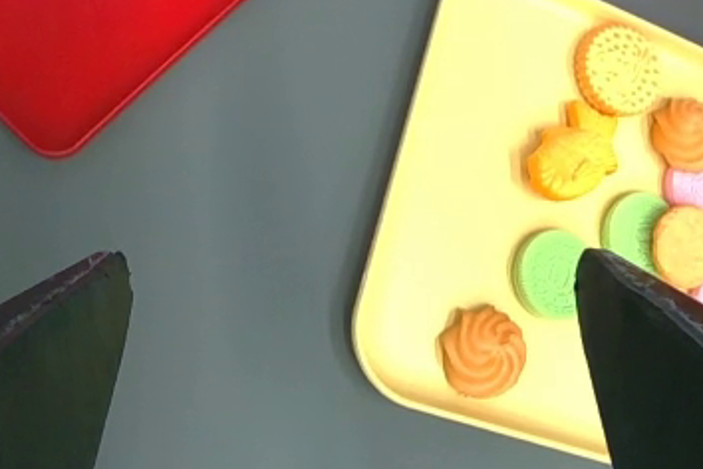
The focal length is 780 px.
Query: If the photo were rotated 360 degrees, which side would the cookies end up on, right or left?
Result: right
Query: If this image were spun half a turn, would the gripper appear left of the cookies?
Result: no
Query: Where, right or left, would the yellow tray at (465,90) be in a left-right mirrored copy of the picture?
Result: left
